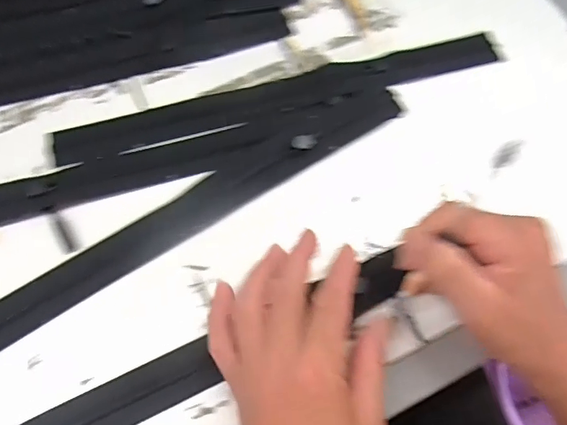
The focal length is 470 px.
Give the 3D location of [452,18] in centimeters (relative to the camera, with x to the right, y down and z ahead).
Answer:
(13.6, -15.7, 39.0)

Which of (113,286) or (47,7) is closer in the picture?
(113,286)

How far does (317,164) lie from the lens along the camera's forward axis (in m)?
0.346

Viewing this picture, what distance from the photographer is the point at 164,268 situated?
1.035 feet

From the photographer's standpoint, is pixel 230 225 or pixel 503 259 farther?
pixel 230 225

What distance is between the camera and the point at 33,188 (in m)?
0.329

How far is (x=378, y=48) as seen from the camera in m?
0.381

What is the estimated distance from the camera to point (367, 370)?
264mm

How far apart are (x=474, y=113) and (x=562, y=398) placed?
200 mm

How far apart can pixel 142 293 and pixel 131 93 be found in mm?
158

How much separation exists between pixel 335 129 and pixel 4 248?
248 mm

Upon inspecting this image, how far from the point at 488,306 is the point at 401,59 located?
210 mm

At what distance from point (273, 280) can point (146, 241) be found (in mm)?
106

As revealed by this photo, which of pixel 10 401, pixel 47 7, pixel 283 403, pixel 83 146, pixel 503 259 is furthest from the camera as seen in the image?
pixel 47 7

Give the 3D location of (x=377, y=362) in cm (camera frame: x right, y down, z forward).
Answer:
(5.2, 8.4, 26.7)

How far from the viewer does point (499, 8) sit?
389mm

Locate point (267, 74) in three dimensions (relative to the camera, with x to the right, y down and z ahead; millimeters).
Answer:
(-13, -108, 373)

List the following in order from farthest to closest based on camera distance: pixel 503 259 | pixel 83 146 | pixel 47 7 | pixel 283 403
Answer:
pixel 47 7 > pixel 83 146 > pixel 503 259 > pixel 283 403

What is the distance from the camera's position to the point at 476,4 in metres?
0.391

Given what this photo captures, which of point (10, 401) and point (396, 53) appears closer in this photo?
point (10, 401)

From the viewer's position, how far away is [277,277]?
0.898 feet

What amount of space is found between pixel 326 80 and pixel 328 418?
0.244m

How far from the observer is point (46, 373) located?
289 mm
